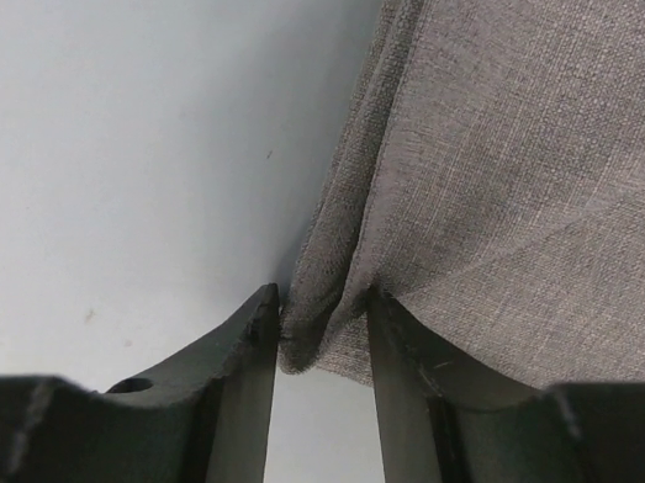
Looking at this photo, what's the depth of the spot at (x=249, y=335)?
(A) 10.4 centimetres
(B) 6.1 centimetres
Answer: (A)
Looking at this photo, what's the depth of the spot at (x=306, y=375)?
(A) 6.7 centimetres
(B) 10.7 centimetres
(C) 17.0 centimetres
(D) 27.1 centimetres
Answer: (C)
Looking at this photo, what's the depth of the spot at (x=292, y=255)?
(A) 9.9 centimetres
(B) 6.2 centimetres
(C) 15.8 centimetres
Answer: (C)
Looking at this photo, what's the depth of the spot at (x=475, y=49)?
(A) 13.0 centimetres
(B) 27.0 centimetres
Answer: (A)
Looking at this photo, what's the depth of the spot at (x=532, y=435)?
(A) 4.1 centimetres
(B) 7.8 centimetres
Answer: (A)
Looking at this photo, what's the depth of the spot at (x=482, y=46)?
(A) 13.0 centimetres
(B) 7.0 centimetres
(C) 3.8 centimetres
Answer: (A)
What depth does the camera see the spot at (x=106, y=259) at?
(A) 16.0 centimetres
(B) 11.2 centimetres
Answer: (A)
